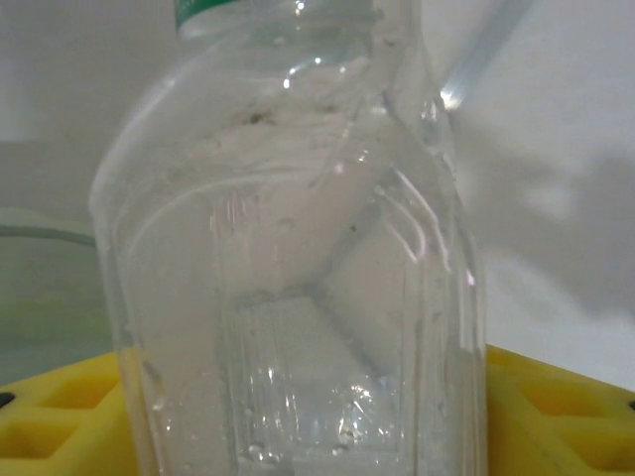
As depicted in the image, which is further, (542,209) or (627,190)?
(542,209)

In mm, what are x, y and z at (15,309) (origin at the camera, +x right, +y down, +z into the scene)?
(-250, 61, 320)

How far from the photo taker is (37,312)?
13.07 inches

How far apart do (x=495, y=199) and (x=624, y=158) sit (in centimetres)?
17.5

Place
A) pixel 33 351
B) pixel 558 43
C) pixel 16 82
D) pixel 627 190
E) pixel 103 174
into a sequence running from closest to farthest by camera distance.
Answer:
pixel 16 82, pixel 33 351, pixel 103 174, pixel 627 190, pixel 558 43

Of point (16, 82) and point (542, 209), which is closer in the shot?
point (16, 82)

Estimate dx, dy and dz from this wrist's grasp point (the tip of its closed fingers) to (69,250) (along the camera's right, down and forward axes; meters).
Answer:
(-0.198, -0.018, 0.213)

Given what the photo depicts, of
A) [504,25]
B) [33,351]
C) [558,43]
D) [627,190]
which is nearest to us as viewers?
[33,351]

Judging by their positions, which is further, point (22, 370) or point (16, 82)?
point (22, 370)

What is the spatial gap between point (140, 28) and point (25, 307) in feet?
0.87

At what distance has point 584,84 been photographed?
543mm

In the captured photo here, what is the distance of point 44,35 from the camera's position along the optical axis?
0.31 metres

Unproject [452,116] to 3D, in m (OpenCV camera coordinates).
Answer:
(0.241, -0.212, 0.683)

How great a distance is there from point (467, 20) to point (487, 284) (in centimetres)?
42.0

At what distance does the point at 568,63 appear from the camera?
0.56 m

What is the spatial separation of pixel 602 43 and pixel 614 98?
0.08 m

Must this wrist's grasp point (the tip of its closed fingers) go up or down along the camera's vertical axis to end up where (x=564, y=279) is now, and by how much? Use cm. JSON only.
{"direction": "down", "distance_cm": 3.4}

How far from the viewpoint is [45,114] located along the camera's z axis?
0.35m

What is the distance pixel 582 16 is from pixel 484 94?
0.16 meters

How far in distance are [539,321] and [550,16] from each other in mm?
460

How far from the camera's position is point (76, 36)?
0.33 m

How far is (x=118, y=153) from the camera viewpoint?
416mm

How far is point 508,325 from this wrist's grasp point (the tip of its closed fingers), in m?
0.63

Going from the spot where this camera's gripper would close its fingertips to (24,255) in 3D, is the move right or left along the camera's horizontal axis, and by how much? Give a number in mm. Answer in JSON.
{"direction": "left", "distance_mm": 225}

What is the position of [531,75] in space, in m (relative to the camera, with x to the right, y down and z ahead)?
(0.331, -0.247, 0.592)

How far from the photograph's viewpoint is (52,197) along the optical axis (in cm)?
41.5

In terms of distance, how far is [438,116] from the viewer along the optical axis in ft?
2.23
